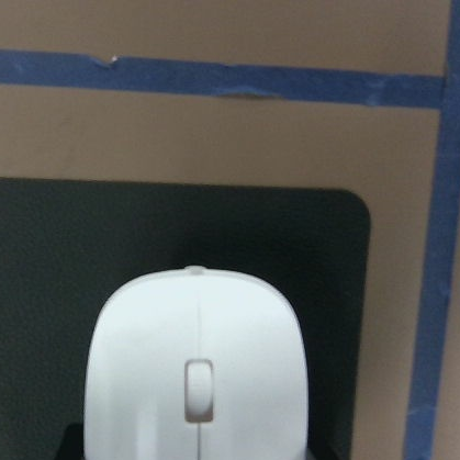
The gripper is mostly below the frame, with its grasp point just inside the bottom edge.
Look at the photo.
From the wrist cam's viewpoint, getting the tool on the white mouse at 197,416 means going up.
